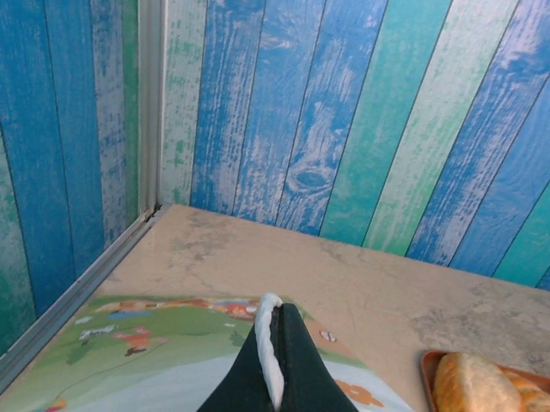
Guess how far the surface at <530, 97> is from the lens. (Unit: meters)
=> Around 0.555 m.
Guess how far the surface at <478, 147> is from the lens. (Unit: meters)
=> Around 0.601 m.
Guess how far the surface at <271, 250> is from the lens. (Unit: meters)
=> Around 0.627 m.
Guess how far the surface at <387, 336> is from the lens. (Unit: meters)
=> Around 0.495 m.
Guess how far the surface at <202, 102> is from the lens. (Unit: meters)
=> Around 0.626 m.
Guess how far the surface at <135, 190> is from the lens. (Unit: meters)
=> Around 0.668 m.
